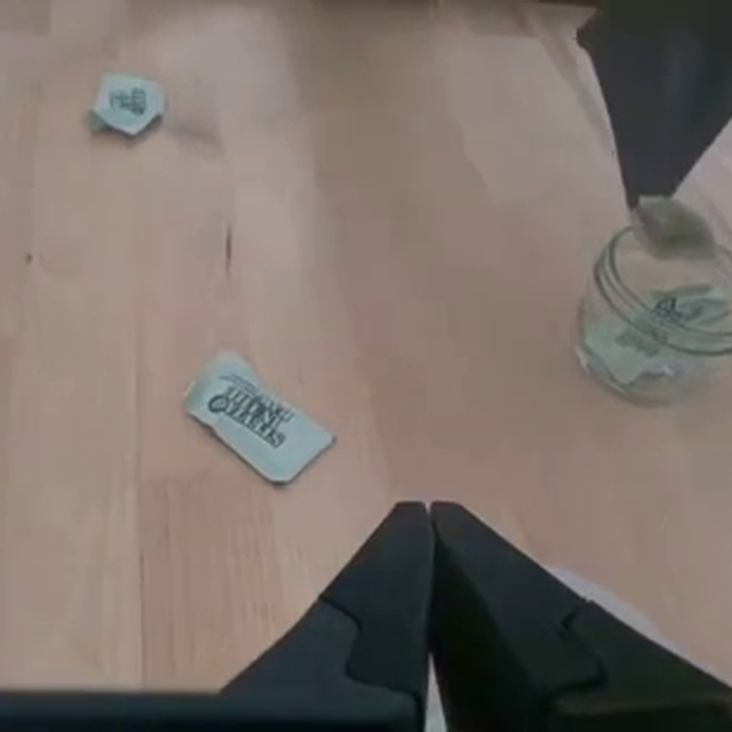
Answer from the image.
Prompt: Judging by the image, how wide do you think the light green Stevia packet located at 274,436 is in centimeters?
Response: 2.7

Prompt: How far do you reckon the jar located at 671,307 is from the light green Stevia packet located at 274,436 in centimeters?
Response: 18.0

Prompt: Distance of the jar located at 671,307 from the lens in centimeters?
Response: 32.8

